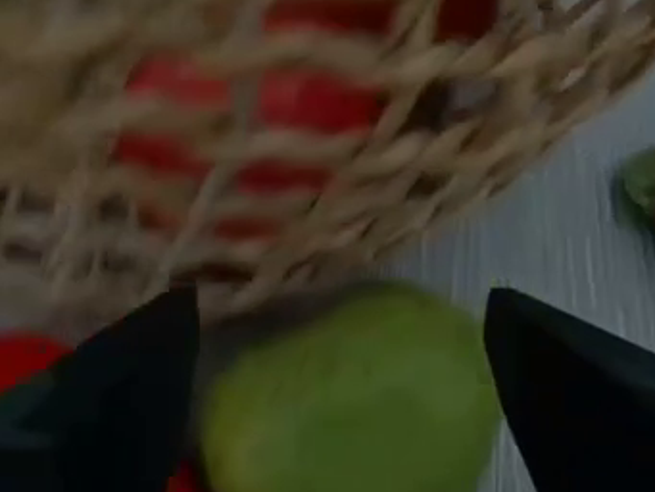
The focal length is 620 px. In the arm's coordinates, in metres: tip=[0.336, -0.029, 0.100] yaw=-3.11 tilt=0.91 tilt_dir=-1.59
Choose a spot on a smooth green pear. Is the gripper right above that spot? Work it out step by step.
Smooth green pear: pixel (354, 410)
Where the gripper would land: (334, 380)
Gap right in the image ≈ 0.004 m
Gap up in the image ≈ -0.006 m
Image right, in the arm's axes = (cos(yaw), sin(yaw)) = (cos(-3.11), sin(-3.11)) = (-1.000, -0.032)
Image up, in the arm's axes = (-sin(yaw), cos(yaw)) = (0.032, -1.000)
Move = gap right · image right + gap up · image up = 0.004 · (-1.000, -0.032) + (-0.006) · (0.032, -1.000) = (-0.004, 0.006) m
Target = tip + move = (0.336, -0.029) + (-0.004, 0.006) = (0.332, -0.023) m
Length of the move = √((-0.004)² + 0.006²) = 0.007 m
Lined up (within 0.02 m)? 0.007 < 0.02, so yes
